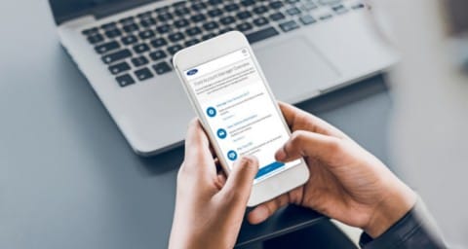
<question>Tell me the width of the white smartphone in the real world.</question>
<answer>approx. 75 mm</answer>
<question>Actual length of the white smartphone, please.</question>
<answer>approx. 130 mm</answer>
